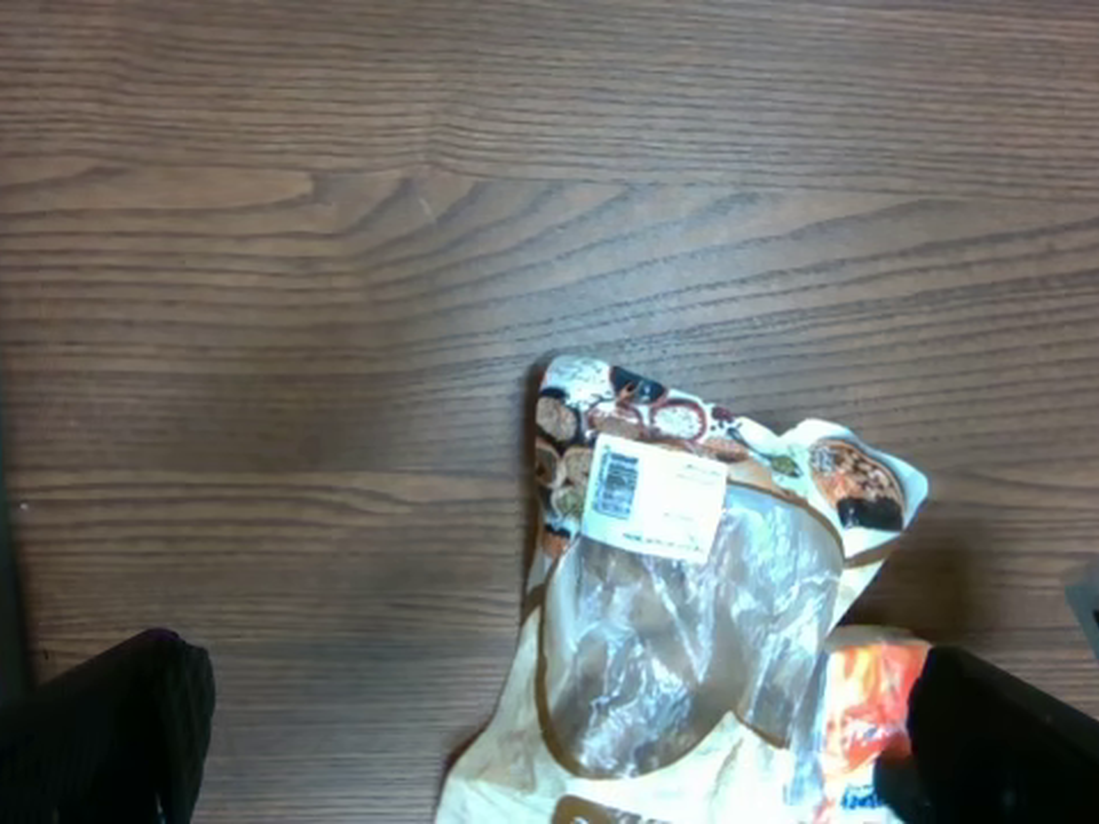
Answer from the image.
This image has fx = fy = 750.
[request] Would rotating the camera to the left push the snack bag at column 717, row 518 further from the centre of view?
[reply] Yes.
[request] Turn this picture through a full turn: is the snack bag at column 717, row 518 then on the right or left of it?
[reply] Right.
